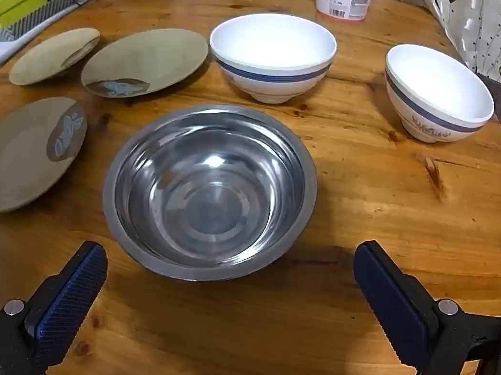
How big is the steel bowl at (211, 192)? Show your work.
Physical size ≈ 12.8 cm
Opposite edges: (103, 193), (316, 193)
Apparent size = 316 - 103 = 213 px
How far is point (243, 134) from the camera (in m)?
0.212
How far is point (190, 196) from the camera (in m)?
0.206
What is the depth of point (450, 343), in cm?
4.5
